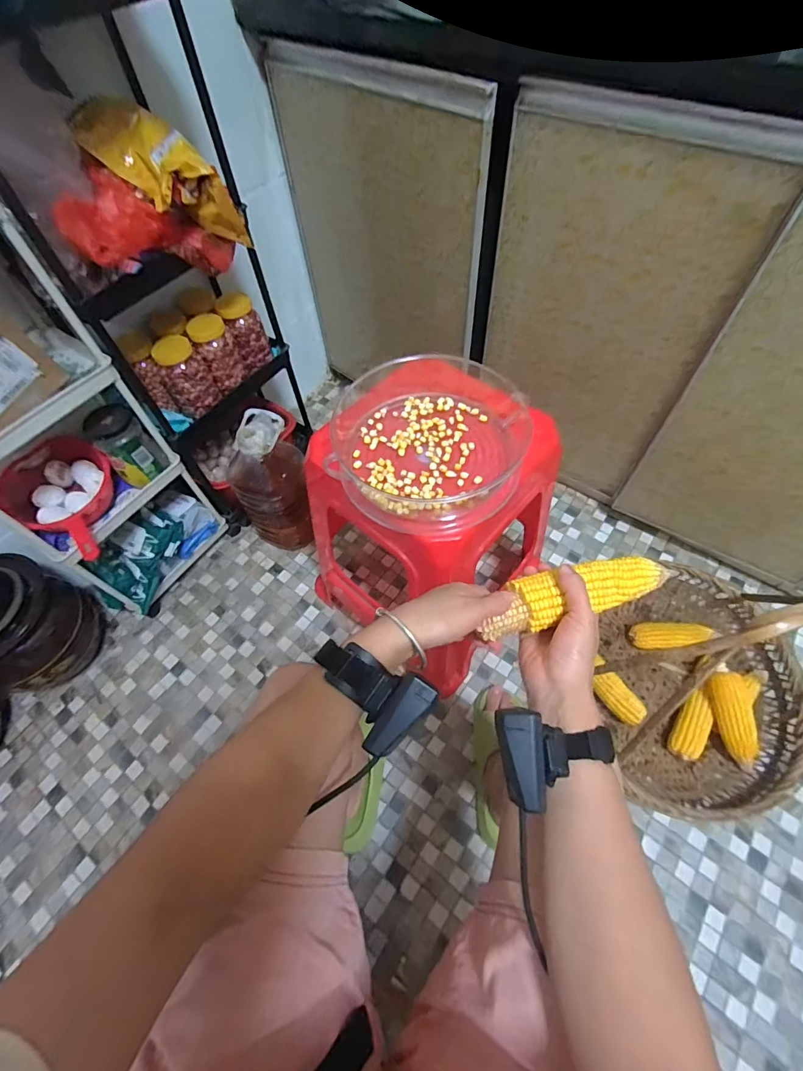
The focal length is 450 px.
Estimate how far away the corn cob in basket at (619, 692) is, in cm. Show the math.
Opposite edges: (595, 663), (645, 720)
Actual size ~ 13.8 cm
Size in the image = sqrt((645 - 595)**2 + (720 - 663)**2) = 76 px
Distance = focal length * actual size / size in the image = 450 * 13.8 / 76 = 81.7 cm
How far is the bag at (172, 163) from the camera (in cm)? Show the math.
Opposite edges: (79, 104), (251, 244)
Actual size ~ 33.1 cm
Size in the image = sqrt((251 - 79)**2 + (244 - 104)**2) = 222 px
Distance = focal length * actual size / size in the image = 450 * 33.1 / 222 = 67.1 cm
